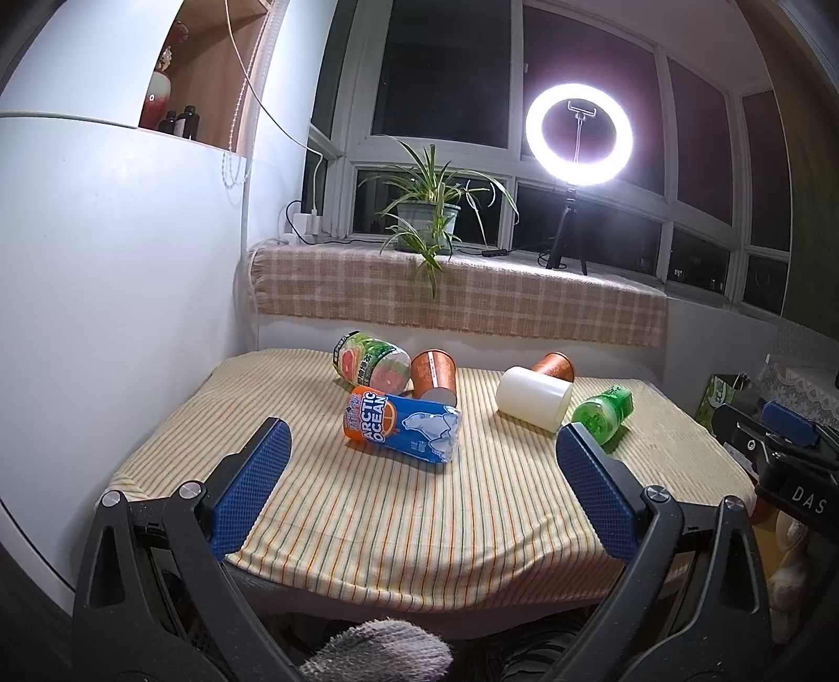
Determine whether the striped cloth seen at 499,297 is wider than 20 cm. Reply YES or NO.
NO

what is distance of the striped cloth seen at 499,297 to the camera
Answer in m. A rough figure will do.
That's 0.59 m.

